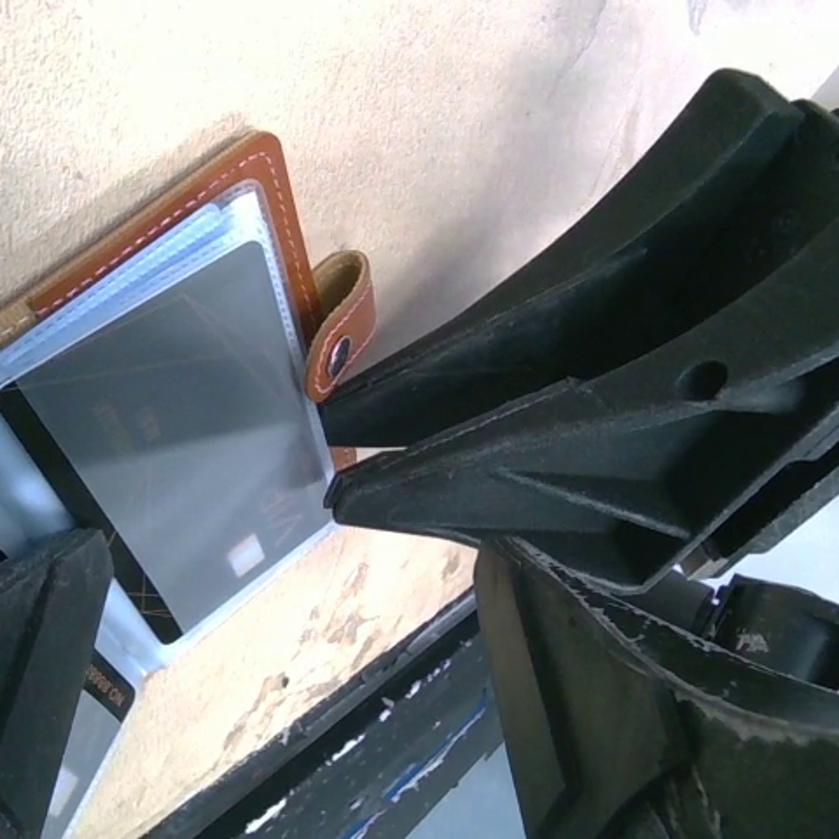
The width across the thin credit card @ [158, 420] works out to 5.8 centimetres.
